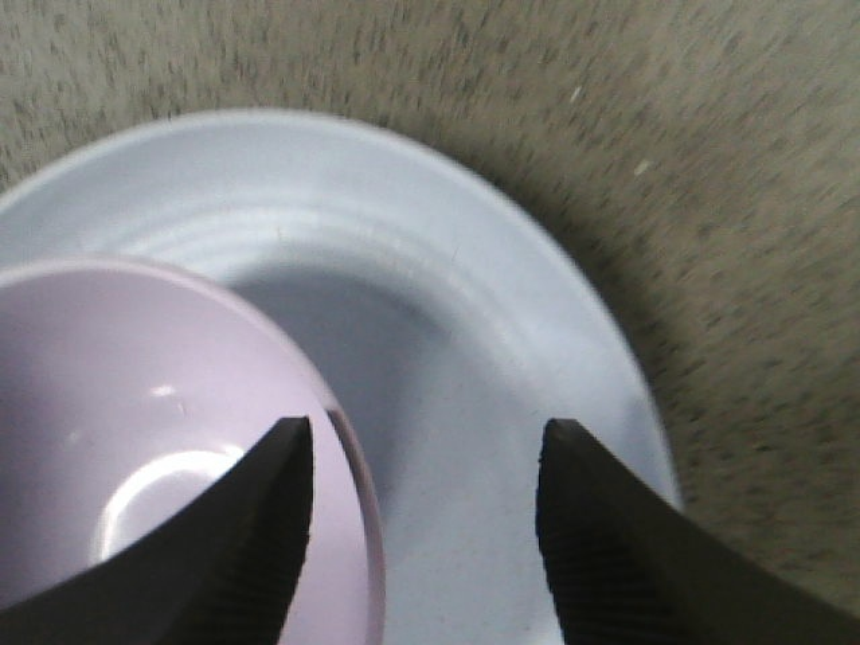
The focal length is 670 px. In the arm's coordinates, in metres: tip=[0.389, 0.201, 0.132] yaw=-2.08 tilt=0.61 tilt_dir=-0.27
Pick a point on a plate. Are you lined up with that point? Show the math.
Plate: pixel (452, 328)
Going straight down, the gripper lands at: (461, 461)
Offset right in the image ≈ -0.002 m
Offset up in the image ≈ 0.037 m
Image right, in the arm's axes = (cos(yaw), sin(yaw)) = (cos(-2.08), sin(-2.08)) = (-0.487, -0.873)
Image up, in the arm's axes = (-sin(yaw), cos(yaw)) = (0.873, -0.487)
Move = offset right × image right + offset up × image up = -0.002 × (-0.487, -0.873) + 0.037 × (0.873, -0.487) = (0.033, -0.016) m
New position = tip + move = (0.389, 0.201) + (0.033, -0.016) = (0.422, 0.185) m
Distance to move = √(0.033² + (-0.016)²) = 0.037 m
Lined up (within 0.02 m)? 0.037 ≥ 0.02, so no
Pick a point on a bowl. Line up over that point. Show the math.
Bowl: pixel (144, 375)
Going straight down, the gripper lands at: (461, 461)
Offset right in the image ≈ -0.083 m
Offset up in the image ≈ 0.022 m
Image right, in the arm's axes = (cos(yaw), sin(yaw)) = (cos(-2.08), sin(-2.08)) = (-0.487, -0.873)
Image up, in the arm's axes = (-sin(yaw), cos(yaw)) = (0.873, -0.487)
Move = offset right × image right + offset up × image up = -0.083 × (-0.487, -0.873) + 0.022 × (0.873, -0.487) = (0.060, 0.062) m
New position = tip + move = (0.389, 0.201) + (0.060, 0.062) = (0.449, 0.263) m
Distance to move = √(0.060² + 0.062²) = 0.086 m
Lined up before the move (within 0.02 m)? 0.086 ≥ 0.02, so no
